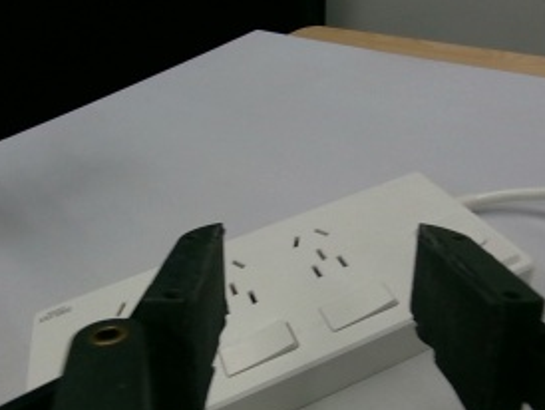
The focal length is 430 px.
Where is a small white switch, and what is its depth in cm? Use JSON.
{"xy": [271, 341], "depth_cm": 16.7}
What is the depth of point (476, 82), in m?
0.363
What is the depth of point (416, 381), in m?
0.172
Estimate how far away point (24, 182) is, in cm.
35.7
